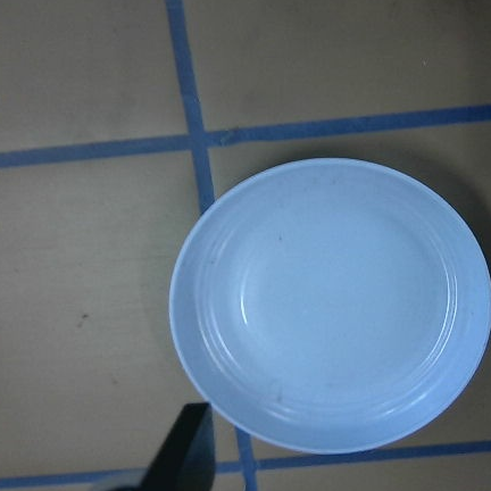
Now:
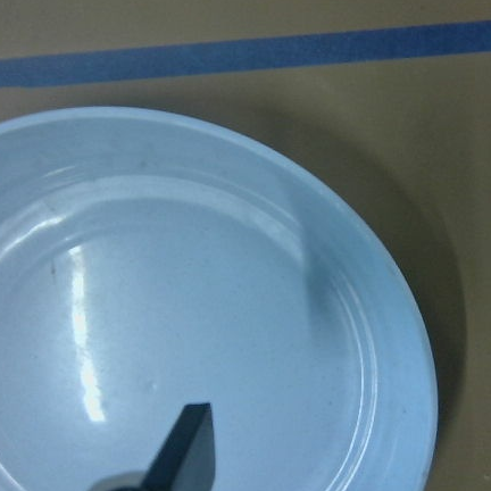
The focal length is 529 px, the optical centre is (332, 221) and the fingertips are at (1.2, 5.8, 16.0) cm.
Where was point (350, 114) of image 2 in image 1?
[446, 152]
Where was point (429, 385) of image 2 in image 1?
[487, 298]
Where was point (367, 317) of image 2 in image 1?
[453, 263]
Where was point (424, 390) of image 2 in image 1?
[484, 301]
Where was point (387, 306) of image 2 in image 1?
[464, 256]
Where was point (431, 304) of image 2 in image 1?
[489, 255]
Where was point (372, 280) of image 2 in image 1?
[457, 243]
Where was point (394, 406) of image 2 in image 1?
[466, 311]
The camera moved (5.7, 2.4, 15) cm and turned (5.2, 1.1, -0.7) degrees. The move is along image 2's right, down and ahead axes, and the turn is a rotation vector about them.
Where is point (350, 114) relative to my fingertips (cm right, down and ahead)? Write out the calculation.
Same point in image 1: (446, 152)
Lens distortion: small
With the camera's turn undone = (446, 152) rotated by (-5.2, -1.1, 0.7) degrees = (435, 202)
Parallax in y = 202 − 114 = 88 px
Pixels from centre = 202 − 221 = -19 px
Depth = (focal length × move down − pixels from centre × move ahead) / parallax = (529 × 2.4 − (-19) × 15) / 88 = (1269.6 − (-285)) / 88 = 1554.6 / 88 = 17.7 cm
Right of the camera = (x − centre x) × depth / focal length = (350 − 332) × 17.7 / 529 = 0.6 cm
Down from the camera = (y − centre y) × depth / focal length = (114 − 221) × 17.7 / 529 = -3.6 cm
From the fingertips = (right, down, depth) − fingertips = (0.6, -3.6, 17.7) − (1.2, 5.8, 16.0) = (-0.6, -9.4, 1.7) cm
Between the fingers? no
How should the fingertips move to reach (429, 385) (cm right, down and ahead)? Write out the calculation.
Same point in image 1: (487, 298)
Lens distortion: small
With the camera's turn undone = (487, 298) rotated by (-5.2, -1.1, 0.7) degrees = (477, 349)
Parallax in x = 477 − 429 = 48 px
Pixels from centre = 477 − 332 = 145 px
Depth = (focal length × move right − pixels from centre × move ahead) / parallax = (529 × 5.7 − 145 × 15) / 48 = (3015.3 − 2175) / 48 = 840.3 / 48 = 17.5 cm
Right of the camera = (x − centre x) × depth / focal length = (429 − 332) × 17.5 / 529 = 3.2 cm
Down from the camera = (y − centre y) × depth / focal length = (385 − 221) × 17.5 / 529 = 5.4 cm
From the fingertips = (right, down, depth) − fingertips = (3.2, 5.4, 17.5) − (1.2, 5.8, 16.0) = (2.0, -0.4, 1.5) cm
Between the fingers? no
